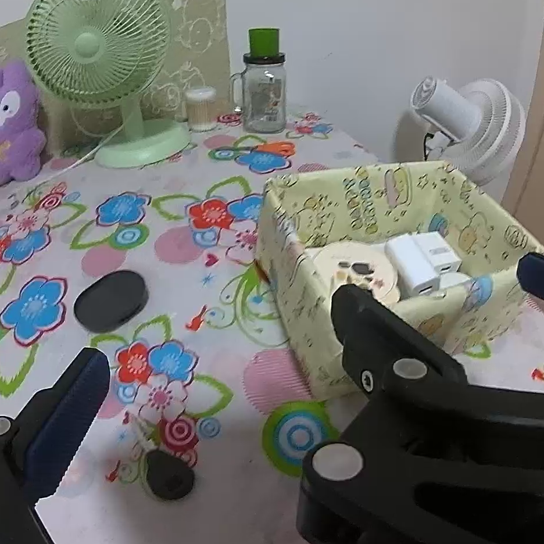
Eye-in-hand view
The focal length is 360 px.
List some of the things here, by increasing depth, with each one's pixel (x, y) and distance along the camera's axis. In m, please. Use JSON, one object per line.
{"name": "white power adapter", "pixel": [417, 276], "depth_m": 0.262}
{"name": "black oval case", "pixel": [118, 296], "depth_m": 0.306}
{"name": "white power adapter", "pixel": [440, 254], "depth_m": 0.309}
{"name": "glass jar", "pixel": [258, 92], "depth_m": 0.569}
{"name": "cotton swab container", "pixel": [202, 106], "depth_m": 0.613}
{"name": "white fan", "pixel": [480, 126], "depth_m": 0.653}

